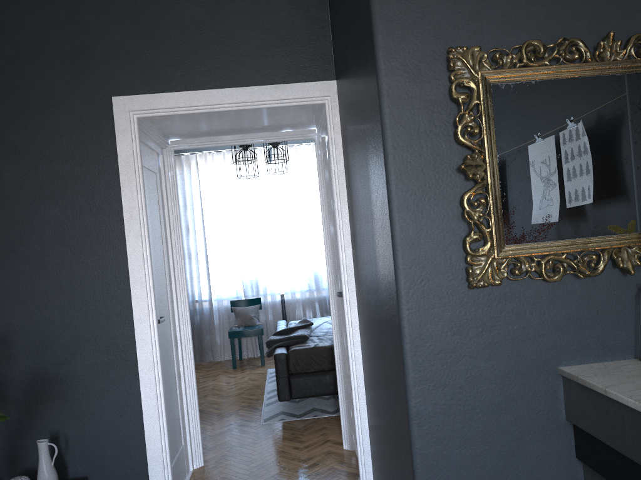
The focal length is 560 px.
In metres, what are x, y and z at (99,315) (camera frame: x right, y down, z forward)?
(-1.12, 0.34, 2.83)

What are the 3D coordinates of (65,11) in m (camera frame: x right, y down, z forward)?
(-1.29, -1.20, 2.81)

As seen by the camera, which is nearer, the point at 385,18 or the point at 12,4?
the point at 385,18

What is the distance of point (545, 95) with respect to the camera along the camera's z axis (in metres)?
1.78

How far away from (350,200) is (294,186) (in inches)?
188

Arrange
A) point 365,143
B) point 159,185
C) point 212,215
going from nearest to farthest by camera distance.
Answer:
point 365,143 < point 159,185 < point 212,215

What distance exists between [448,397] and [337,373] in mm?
2123

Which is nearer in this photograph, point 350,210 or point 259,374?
point 350,210

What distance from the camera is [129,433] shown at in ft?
9.32

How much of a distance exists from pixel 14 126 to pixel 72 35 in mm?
547

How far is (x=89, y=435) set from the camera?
2.83 meters

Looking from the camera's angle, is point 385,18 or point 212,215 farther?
point 212,215

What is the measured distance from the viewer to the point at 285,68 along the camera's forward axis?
288 centimetres

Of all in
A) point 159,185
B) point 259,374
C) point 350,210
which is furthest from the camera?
point 259,374

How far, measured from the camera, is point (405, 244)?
1.78 meters

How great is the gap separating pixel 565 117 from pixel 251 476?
285cm

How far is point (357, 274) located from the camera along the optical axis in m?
2.73

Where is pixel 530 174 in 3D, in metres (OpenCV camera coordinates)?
(0.67, -0.24, 1.78)

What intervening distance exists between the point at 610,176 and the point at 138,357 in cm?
226

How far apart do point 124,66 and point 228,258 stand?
4.65 meters

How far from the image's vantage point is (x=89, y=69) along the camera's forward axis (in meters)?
2.82

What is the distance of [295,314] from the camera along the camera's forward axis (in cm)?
740

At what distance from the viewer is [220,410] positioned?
5.06 m
